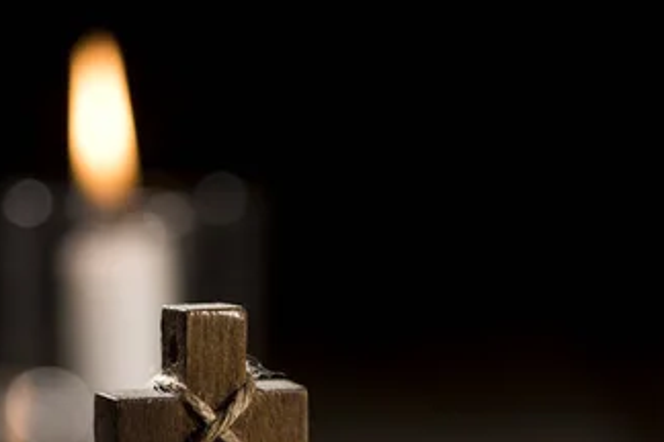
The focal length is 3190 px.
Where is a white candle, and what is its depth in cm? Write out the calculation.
Pixel: (111, 234)
Edges: (99, 33), (119, 385)
Apparent size = √((119 − 99)² + (385 − 33)²) = 353 px
Real size ≈ 6.4 cm
Distance = focal length × real size ÷ apparent size = 3190 × 6.4 ÷ 353 = 57.8 cm
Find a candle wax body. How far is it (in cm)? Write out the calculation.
Pixel: (115, 299)
Edges: (107, 389), (123, 219)
Apparent size = √((123 − 107)² + (389 − 219)²) = 171 px
Real size ≈ 3.1 cm
Distance = focal length × real size ÷ apparent size = 3190 × 3.1 ÷ 171 = 57.8 cm
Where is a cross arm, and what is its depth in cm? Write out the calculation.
Pixel: (175, 424)
Edges: (95, 430), (306, 416)
Apparent size = √((306 − 95)² + (430 − 416)²) = 211 px
Real size ≈ 2.9 cm
Distance = focal length × real size ÷ apparent size = 3190 × 2.9 ÷ 211 = 43.8 cm
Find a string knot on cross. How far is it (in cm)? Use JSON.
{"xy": [208, 424], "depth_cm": 44.0}
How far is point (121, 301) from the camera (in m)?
0.576
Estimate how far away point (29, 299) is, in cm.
64.6
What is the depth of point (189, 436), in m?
0.440
